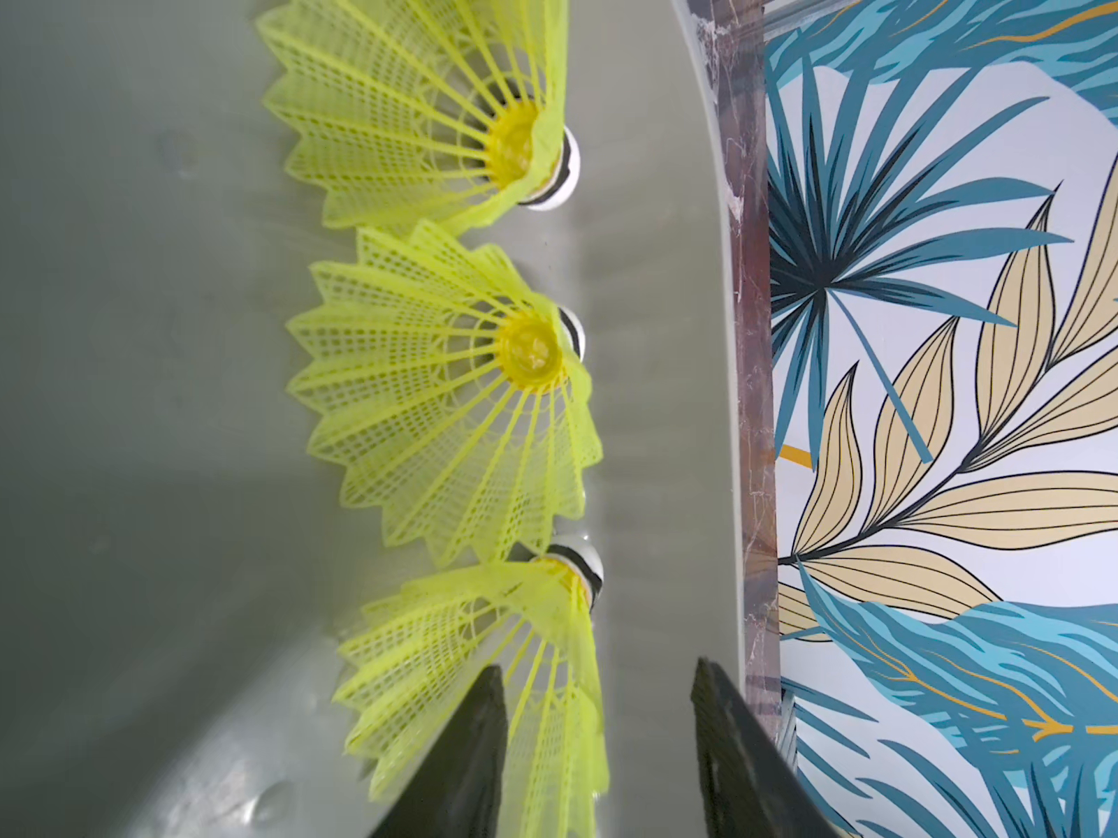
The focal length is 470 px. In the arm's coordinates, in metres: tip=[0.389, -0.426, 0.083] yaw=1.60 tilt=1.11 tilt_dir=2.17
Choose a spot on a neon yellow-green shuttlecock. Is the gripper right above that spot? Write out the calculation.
Neon yellow-green shuttlecock: pixel (417, 94)
Where the gripper would land: (425, 629)
Gap right in the image ~ -0.011 m
Gap up in the image ~ 0.124 m
Image right, in the arm's axes = (cos(yaw), sin(yaw)) = (cos(1.60), sin(1.60)) = (-0.029, 1.000)
Image up, in the arm's axes = (-sin(yaw), cos(yaw)) = (-1.000, -0.029)
Move = gap right * image right + gap up * image up = -0.011 * (-0.029, 1.000) + 0.124 * (-1.000, -0.029) = (-0.124, -0.015) m
Target = tip + move = (0.389, -0.426) + (-0.124, -0.015) = (0.265, -0.441) m
Distance to move = sqrt((-0.124)**2 + (-0.015)**2) = 0.125 m
Lined up (within 0.02 m)? 0.125 >= 0.02, so no
